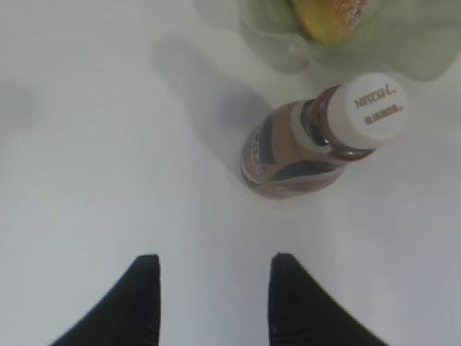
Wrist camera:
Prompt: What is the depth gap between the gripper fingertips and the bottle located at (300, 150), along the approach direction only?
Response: The bottle located at (300, 150) is 13.2 centimeters ahead.

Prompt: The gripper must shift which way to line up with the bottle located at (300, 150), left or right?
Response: Should be right.

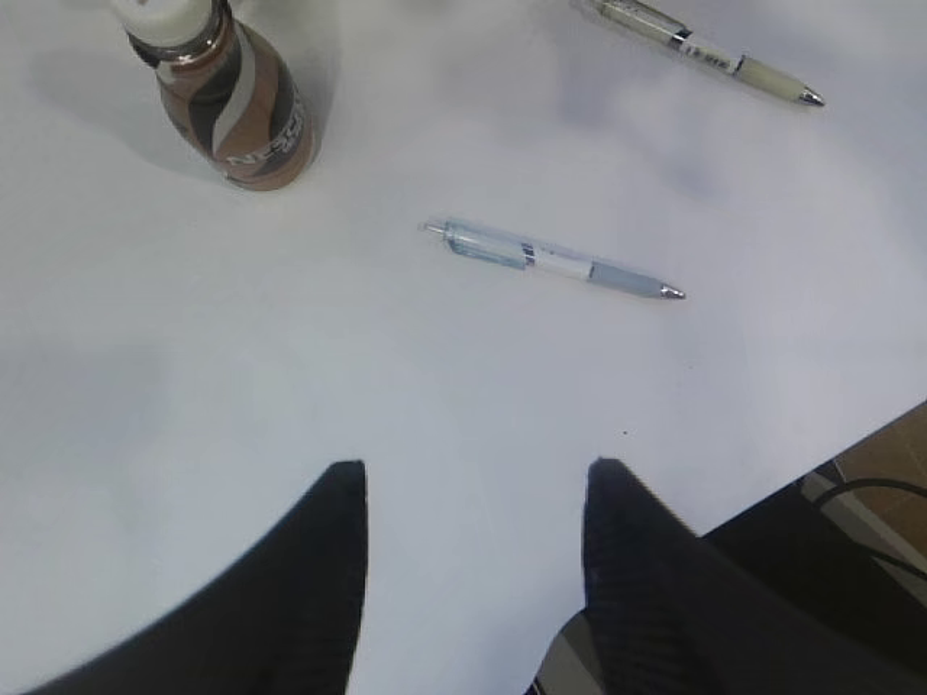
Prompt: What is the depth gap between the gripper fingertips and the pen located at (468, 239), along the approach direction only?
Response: The pen located at (468, 239) is 28.2 centimeters ahead.

